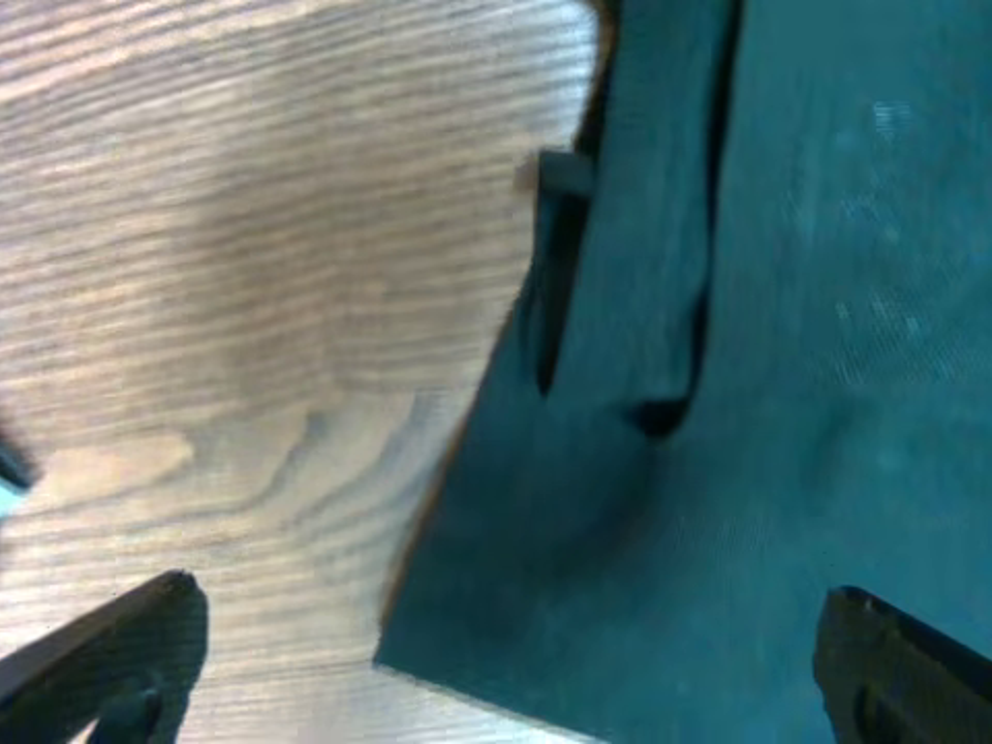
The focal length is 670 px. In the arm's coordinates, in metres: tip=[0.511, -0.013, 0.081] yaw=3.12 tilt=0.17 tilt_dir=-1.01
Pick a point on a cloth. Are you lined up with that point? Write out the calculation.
Cloth: at (827, 391)
Spot straight below the gripper: (540, 410)
Offset right in the picture ≈ 0.069 m
Offset up in the picture ≈ 0.008 m
Picture right, in the arm's axes = (cos(yaw), sin(yaw)) = (cos(3.12), sin(3.12)) = (-1.000, 0.022)
Picture up, in the arm's axes = (-sin(yaw), cos(yaw)) = (-0.022, -1.000)
Move = offset right × picture right + offset up × picture up = 0.069 × (-1.000, 0.022) + 0.008 × (-0.022, -1.000) = (-0.069, -0.006) m
Target = tip + move = (0.511, -0.013) + (-0.069, -0.006) = (0.442, -0.019) m
Length of the move = √((-0.069)² + (-0.006)²) = 0.069 m
Lined up (within 0.02 m)? 0.069 ≥ 0.02, so no
